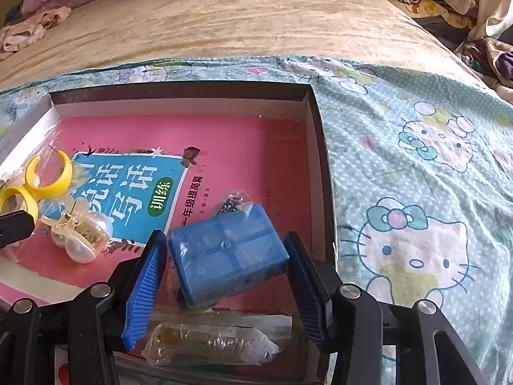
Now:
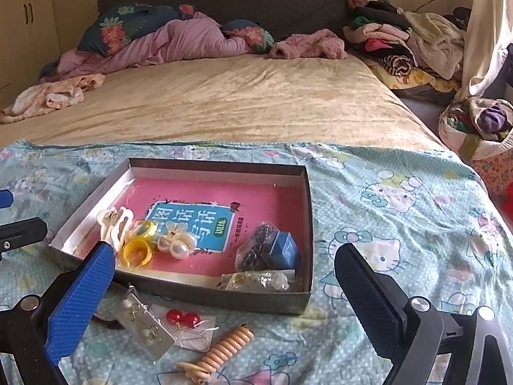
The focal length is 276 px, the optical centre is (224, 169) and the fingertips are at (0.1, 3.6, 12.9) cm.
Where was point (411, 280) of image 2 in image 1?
[483, 302]
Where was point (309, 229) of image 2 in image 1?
[324, 200]
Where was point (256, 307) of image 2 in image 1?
[212, 383]
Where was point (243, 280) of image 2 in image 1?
[177, 339]
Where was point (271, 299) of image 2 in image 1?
[238, 382]
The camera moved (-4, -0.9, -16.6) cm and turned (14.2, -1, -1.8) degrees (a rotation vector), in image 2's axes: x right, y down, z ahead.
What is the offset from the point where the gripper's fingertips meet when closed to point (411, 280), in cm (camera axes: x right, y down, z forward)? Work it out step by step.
Match in image 1: (483, 302)
Lens distortion: too large to triangulate
Estimated depth ≈ 24.2 cm
Right of the camera ≈ 21.3 cm
Down from the camera ≈ 12.6 cm
Offset = (right, down, depth) − fingertips = (21.3, 12.6, 24.2) − (0.1, 3.6, 12.9) = (21.2, 9.0, 11.3) cm
Would the fingertips close on that exact spot? no
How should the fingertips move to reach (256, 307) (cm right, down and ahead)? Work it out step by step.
Match in image 1: (212, 383)
Lens distortion: too large to triangulate
Estimated depth ≈ 24.2 cm
Right of the camera ≈ 3.1 cm
Down from the camera ≈ 13.4 cm
Offset = (right, down, depth) − fingertips = (3.1, 13.4, 24.2) − (0.1, 3.6, 12.9) = (3.0, 9.8, 11.3) cm
Would the fingertips close on that exact spot? no
